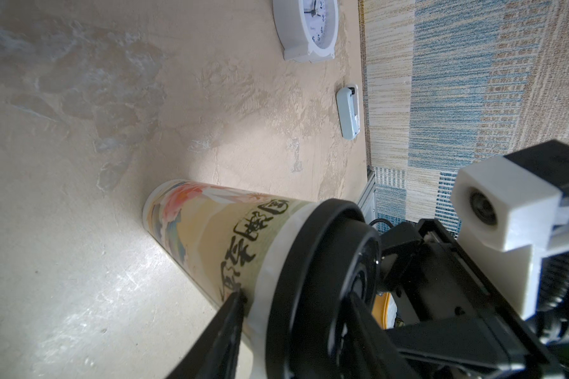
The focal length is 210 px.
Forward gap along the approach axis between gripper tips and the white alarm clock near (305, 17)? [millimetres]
270 mm
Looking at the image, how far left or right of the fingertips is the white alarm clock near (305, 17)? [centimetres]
1.5 cm to the right
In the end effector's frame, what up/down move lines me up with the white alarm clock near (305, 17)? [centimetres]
14.2 cm up
